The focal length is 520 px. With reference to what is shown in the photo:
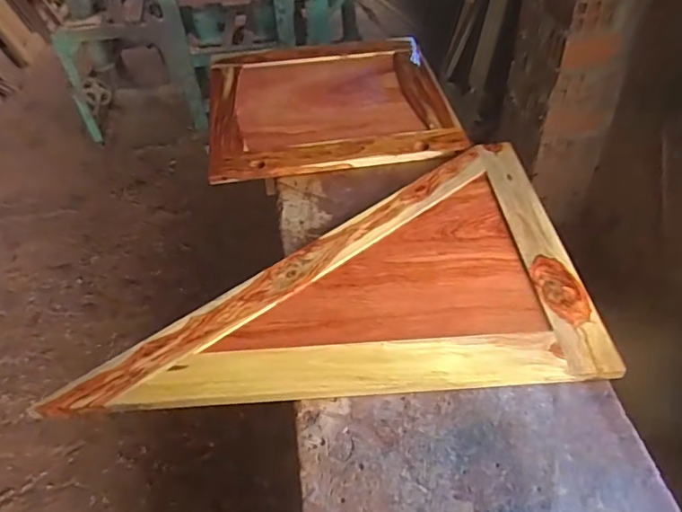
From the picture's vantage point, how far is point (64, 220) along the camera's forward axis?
2248 millimetres

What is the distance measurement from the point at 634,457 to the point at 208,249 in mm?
1652

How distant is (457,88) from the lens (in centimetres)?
205.2

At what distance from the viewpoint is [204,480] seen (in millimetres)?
1376

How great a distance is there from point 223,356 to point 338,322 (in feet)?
0.630

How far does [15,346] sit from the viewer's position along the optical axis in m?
1.756

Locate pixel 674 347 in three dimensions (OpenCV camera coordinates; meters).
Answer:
(0.969, 0.265, 1.508)

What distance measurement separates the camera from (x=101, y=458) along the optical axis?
4.802ft

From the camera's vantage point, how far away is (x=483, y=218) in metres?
1.009

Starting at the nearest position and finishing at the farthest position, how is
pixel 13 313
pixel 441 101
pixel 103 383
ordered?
pixel 103 383 → pixel 441 101 → pixel 13 313

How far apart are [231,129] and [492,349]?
78.6 centimetres

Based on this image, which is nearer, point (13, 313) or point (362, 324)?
point (362, 324)

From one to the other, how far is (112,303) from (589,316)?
5.274ft

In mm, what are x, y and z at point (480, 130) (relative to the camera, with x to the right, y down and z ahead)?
(602, -540, 2238)

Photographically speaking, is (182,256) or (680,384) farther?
(182,256)

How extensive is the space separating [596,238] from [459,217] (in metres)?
0.993

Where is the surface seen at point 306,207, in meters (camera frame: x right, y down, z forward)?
(-0.072, -0.102, 1.081)

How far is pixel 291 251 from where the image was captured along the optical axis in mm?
973

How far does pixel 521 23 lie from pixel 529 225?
3.192ft

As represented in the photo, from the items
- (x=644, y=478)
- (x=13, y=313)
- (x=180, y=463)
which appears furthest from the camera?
(x=13, y=313)

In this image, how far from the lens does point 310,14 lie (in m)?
2.181

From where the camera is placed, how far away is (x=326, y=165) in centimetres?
115.2

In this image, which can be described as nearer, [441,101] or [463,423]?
[463,423]
